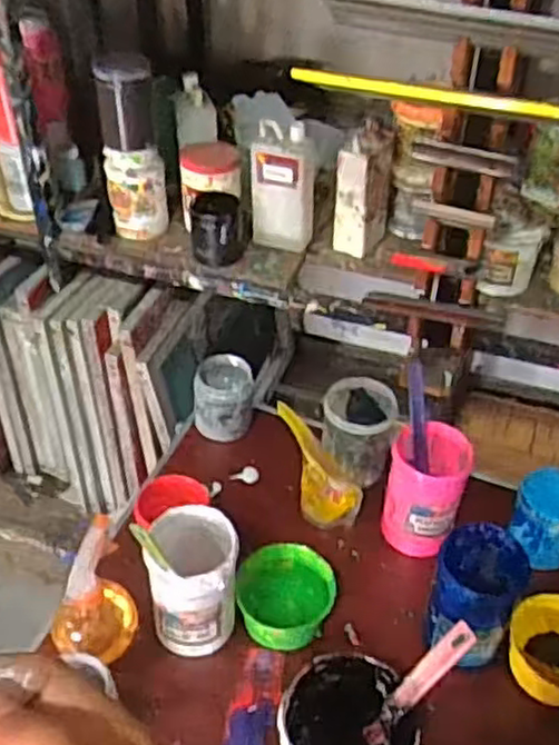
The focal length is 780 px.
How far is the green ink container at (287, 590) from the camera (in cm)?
92.5
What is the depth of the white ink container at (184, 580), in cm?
86.8
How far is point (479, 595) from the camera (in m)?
0.828
